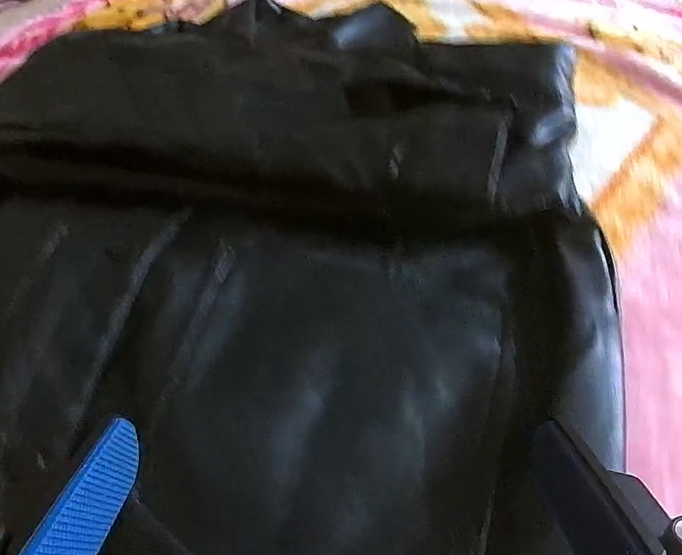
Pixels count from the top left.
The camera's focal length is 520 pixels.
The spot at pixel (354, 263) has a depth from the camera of 231 mm.
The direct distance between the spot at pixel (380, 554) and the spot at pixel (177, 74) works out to 301 mm.
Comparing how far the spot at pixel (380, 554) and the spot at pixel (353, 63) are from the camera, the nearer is the spot at pixel (380, 554).
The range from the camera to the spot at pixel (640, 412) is 187 mm.
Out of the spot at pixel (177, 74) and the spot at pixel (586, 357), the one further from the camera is the spot at pixel (177, 74).
